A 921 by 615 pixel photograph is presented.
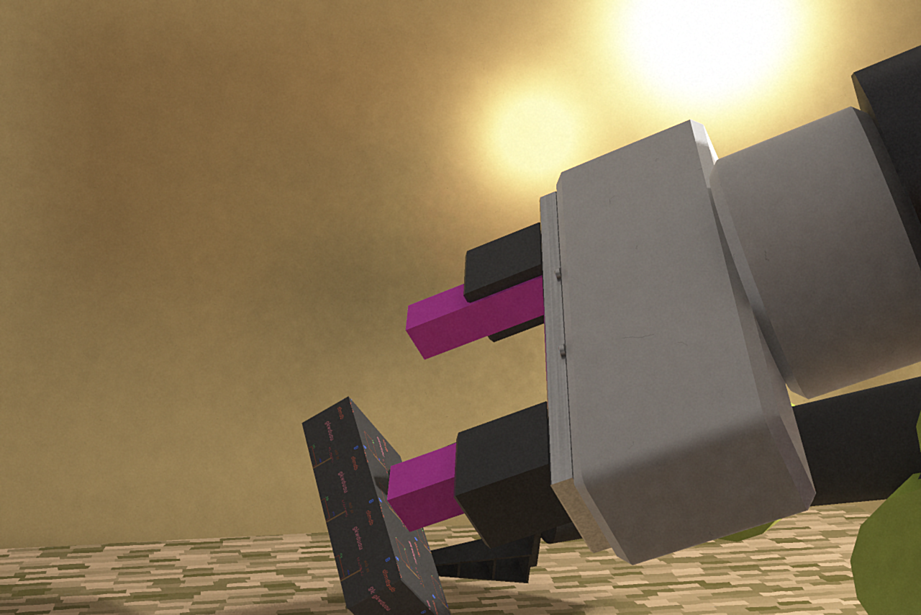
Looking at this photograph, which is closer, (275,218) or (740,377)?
(740,377)

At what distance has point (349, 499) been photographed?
90.9 centimetres

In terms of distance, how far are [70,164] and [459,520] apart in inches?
58.51

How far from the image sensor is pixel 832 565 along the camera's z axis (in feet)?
4.079

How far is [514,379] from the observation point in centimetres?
374.1

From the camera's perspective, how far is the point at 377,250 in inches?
144.74

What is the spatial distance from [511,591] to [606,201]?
0.852m

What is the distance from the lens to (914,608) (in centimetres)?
70.6

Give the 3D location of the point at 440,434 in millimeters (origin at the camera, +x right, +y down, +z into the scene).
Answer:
(-57, 366, 3744)

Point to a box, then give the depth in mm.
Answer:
[366,520], 889 mm

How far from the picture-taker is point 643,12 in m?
3.654

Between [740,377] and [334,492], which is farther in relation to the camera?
[334,492]

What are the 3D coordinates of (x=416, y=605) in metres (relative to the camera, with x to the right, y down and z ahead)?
(-0.029, 0.198, 0.865)

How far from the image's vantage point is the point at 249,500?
3.728 metres

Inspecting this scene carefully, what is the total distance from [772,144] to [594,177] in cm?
7.1

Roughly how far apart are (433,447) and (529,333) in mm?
430

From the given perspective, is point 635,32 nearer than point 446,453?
No

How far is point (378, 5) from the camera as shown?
11.827ft
